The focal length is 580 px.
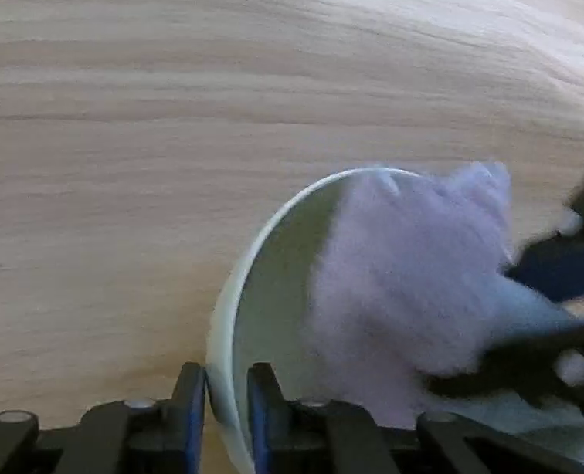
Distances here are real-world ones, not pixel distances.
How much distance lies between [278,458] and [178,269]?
0.153m

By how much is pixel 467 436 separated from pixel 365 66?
0.257m

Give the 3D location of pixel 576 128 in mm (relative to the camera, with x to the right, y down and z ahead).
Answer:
(210, -77, 388)

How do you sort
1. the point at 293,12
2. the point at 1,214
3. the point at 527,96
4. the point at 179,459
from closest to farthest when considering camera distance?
the point at 179,459 < the point at 1,214 < the point at 293,12 < the point at 527,96

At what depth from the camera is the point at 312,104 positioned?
290mm

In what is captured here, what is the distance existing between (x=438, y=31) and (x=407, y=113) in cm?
7.5

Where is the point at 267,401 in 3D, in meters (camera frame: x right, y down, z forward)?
(-0.004, 0.033, 0.113)

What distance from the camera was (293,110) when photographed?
284 millimetres

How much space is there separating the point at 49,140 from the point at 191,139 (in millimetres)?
64

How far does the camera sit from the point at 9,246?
212 mm

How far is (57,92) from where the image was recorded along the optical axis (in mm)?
235

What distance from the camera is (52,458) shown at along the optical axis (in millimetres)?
83

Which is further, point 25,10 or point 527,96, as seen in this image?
point 527,96

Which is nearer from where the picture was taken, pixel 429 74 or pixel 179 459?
pixel 179 459

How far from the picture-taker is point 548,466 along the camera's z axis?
0.076 m

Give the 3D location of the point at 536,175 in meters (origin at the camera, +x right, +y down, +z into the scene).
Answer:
(0.158, -0.038, 0.353)

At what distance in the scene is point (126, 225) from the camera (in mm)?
236

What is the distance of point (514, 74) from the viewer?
0.371 m

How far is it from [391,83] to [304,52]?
0.054 m

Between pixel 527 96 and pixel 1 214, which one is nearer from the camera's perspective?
pixel 1 214

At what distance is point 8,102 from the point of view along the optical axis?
22.4 cm

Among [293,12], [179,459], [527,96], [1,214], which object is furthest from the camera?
[527,96]

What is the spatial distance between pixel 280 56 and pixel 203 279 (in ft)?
0.402
